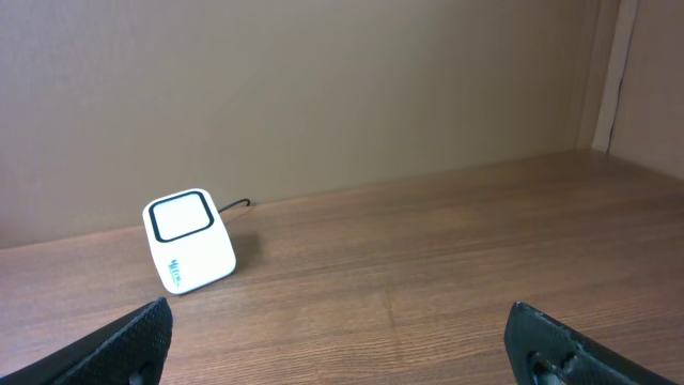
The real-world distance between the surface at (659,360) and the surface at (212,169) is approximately 61 centimeters.
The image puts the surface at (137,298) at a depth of 43 centimeters.
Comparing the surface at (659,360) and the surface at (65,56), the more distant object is the surface at (65,56).
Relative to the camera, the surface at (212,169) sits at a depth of 61 centimeters.
